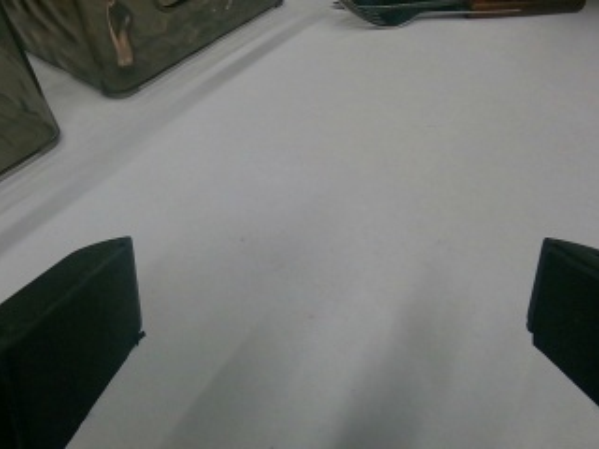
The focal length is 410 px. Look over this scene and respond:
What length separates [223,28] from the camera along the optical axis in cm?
24.0

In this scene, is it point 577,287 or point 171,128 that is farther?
point 171,128

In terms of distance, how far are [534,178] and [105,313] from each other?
0.20m

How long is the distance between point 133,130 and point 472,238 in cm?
16.0

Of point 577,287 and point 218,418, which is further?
point 218,418

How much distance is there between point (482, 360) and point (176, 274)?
0.362ft

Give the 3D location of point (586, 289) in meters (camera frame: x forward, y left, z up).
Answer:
(0.074, -0.052, -0.012)

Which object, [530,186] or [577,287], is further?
[530,186]

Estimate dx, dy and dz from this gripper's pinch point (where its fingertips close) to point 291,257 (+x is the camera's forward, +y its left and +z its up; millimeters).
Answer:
(42, 12, -5)

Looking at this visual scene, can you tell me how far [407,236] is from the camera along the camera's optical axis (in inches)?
6.60

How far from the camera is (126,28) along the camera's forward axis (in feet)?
0.60

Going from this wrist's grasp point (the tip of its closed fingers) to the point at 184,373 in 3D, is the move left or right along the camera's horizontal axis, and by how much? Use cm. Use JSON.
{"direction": "left", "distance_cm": 4.4}

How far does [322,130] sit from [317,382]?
123 mm

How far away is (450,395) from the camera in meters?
0.13

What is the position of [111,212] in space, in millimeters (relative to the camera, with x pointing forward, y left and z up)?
(161, 75, 5)

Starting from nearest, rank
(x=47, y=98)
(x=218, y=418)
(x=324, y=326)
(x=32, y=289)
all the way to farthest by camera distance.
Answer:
(x=32, y=289)
(x=218, y=418)
(x=324, y=326)
(x=47, y=98)

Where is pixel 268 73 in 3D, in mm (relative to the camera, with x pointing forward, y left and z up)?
(229, 17, 85)

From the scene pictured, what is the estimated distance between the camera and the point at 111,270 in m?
0.07

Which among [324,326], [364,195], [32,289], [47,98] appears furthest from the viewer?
[47,98]

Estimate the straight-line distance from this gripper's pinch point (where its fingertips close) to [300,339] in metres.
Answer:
0.04

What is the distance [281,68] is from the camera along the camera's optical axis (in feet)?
0.77

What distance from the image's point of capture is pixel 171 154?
18.3 cm

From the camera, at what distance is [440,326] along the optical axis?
0.14 meters

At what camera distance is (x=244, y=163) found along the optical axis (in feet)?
0.60

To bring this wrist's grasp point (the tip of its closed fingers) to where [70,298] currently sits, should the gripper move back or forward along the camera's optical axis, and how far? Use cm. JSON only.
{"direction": "back", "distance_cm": 5.0}

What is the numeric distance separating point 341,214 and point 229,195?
0.05 m

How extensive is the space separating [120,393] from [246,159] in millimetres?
107
